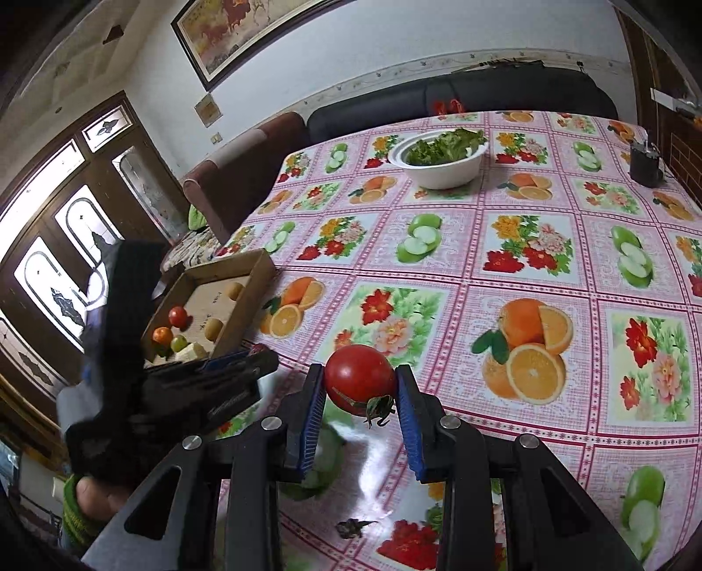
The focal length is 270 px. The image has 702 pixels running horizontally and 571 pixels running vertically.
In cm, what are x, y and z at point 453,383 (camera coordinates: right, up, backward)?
(6.8, -5.7, -17.9)

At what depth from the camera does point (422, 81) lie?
109.8 centimetres

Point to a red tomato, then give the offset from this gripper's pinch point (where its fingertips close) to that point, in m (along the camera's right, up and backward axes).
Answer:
[357,377], offset (-0.001, 0.007, 0.026)

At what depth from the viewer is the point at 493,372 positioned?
0.171 metres

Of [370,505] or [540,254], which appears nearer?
[370,505]

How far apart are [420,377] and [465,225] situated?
0.604 ft

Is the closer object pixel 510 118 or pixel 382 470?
pixel 382 470

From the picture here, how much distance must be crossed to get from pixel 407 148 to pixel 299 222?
0.220 metres

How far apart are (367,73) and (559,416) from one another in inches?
74.26

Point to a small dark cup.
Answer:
[643, 160]

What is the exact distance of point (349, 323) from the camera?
0.256 meters

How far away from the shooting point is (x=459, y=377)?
7.07 inches

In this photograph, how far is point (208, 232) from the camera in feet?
6.665

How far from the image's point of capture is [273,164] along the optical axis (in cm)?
149.5

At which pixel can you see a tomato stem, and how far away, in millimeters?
[351,527], 130 millimeters

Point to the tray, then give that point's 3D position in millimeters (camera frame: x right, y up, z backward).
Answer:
[239, 307], at (-136, -6, -290)

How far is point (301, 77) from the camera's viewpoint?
1.380 meters

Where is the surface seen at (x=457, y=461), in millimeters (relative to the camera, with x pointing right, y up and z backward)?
(26, -42, -59)

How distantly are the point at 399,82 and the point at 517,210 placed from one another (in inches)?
61.57

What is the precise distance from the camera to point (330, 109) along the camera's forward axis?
1.402 metres

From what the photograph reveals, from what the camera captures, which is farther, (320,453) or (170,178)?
(170,178)
